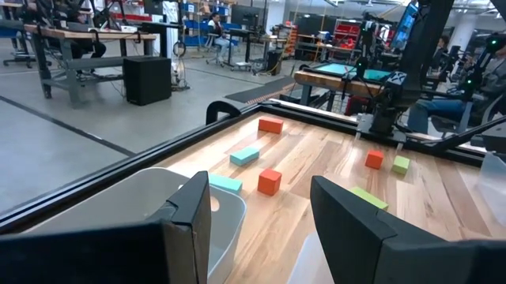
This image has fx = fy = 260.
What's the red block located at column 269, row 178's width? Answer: About 3.6 cm.
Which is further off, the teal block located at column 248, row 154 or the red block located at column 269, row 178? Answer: The teal block.
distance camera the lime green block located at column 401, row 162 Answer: About 56.3 cm.
